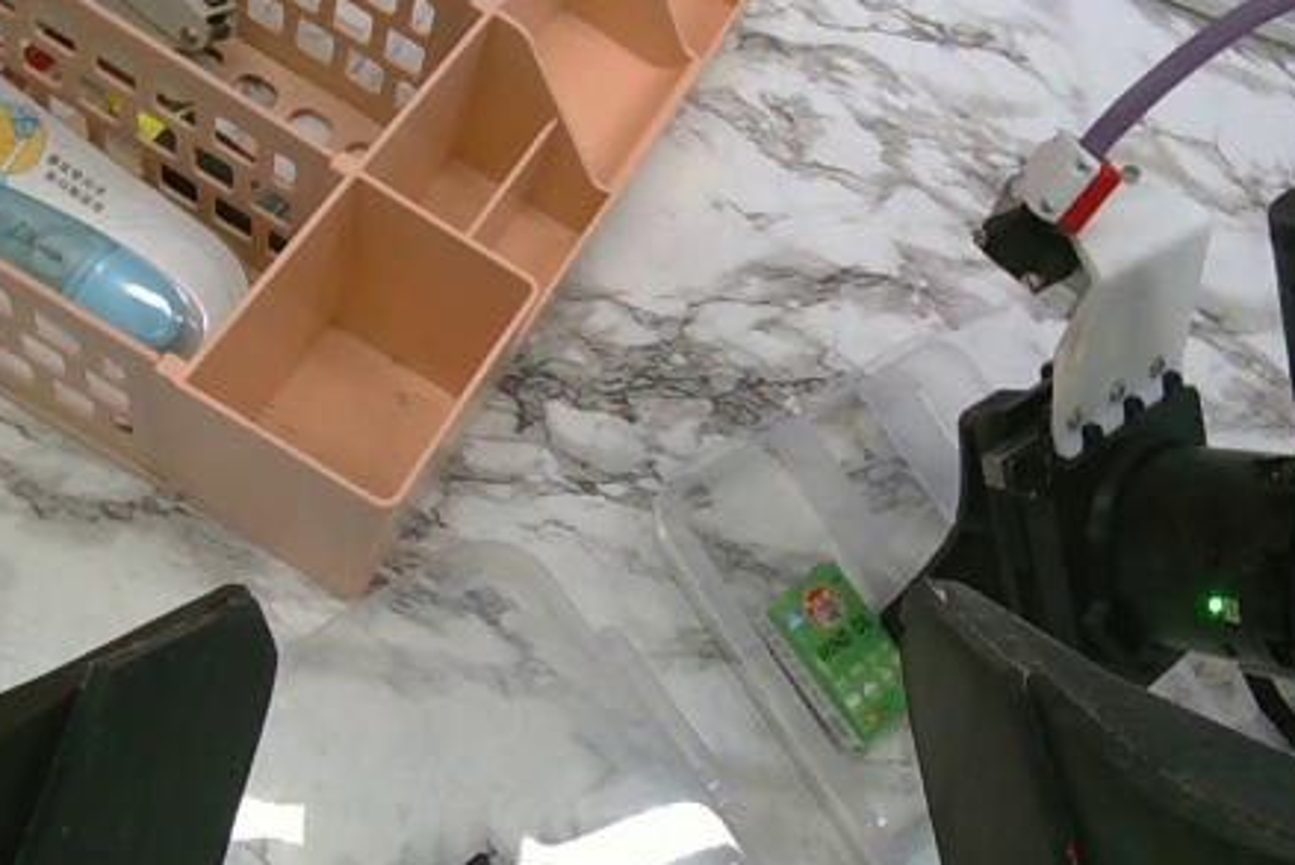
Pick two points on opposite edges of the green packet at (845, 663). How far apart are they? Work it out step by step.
True span ≈ 5.9 cm
Edge pixels: (788, 587), (891, 724)
Span in pixels = √((891 - 788)² + (724 - 587)²) = 171 px
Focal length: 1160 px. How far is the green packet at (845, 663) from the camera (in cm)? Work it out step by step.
Depth = focal length · true span / span in pixels = 1160 · 5.9 / 171 = 40.0 cm
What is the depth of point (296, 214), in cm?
35.8
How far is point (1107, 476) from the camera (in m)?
0.319
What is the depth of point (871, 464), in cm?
45.5
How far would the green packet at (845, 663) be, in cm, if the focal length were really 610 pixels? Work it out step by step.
Depth = focal length · true span / span in pixels = 610 · 5.9 / 171 = 21.0 cm
